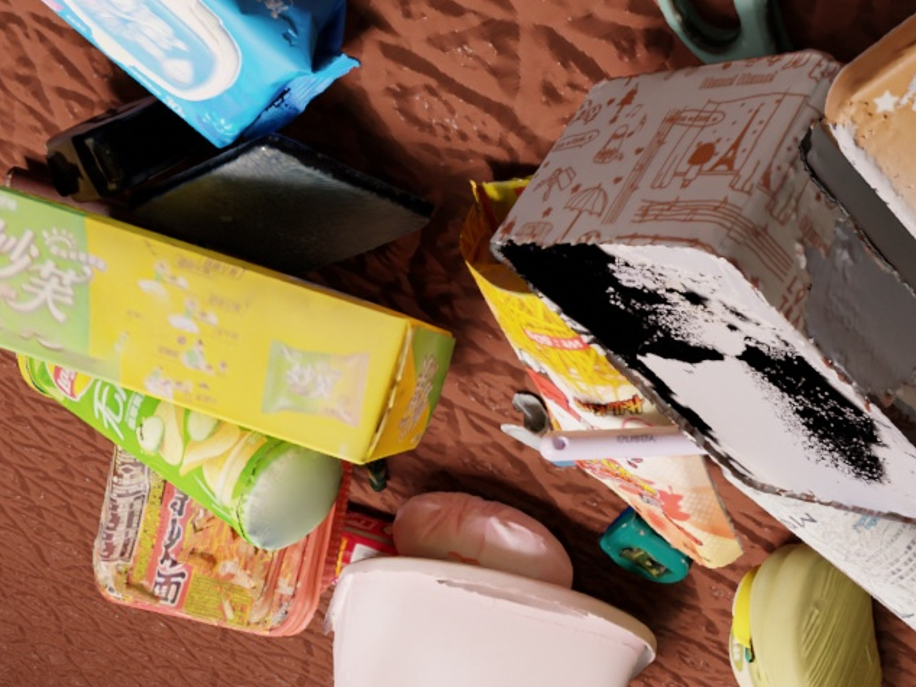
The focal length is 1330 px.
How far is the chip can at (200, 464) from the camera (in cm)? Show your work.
Edges: (21, 374), (342, 483)
Actual size across the view ≈ 19.4 cm
Size in pixels = sqrt((342 - 21)^2 + (483 - 374)^2) = 339 px
Distance from the camera = focal length * actual size / size in pixels = 1330 * 19.4 / 339 = 76.1 cm
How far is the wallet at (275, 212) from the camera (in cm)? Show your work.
Edges: (122, 218), (430, 204)
Actual size across the view ≈ 14.7 cm
Size in pixels = sqrt((430 - 122)^2 + (218 - 204)^2) = 308 px
Distance from the camera = focal length * actual size / size in pixels = 1330 * 14.7 / 308 = 63.5 cm
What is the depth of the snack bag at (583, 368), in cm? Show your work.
Edges: (472, 183), (717, 568)
Actual size across the view ≈ 21.5 cm
Size in pixels = sqrt((717 - 472)^2 + (568 - 183)^2) = 456 px
Distance from the camera = focal length * actual size / size in pixels = 1330 * 21.5 / 456 = 62.7 cm
